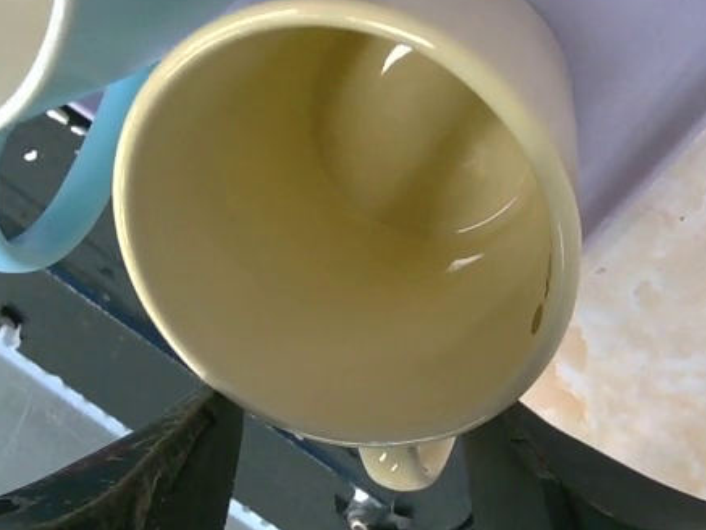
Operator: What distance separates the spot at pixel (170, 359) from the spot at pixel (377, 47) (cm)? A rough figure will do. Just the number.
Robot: 16
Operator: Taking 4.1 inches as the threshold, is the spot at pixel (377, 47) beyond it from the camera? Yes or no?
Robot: yes
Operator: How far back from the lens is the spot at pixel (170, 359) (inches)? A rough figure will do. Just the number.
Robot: 10
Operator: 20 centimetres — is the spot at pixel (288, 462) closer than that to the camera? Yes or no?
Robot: no
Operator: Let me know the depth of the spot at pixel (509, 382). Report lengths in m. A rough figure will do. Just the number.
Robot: 0.10
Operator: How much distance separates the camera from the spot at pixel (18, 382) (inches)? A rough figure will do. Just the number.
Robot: 12
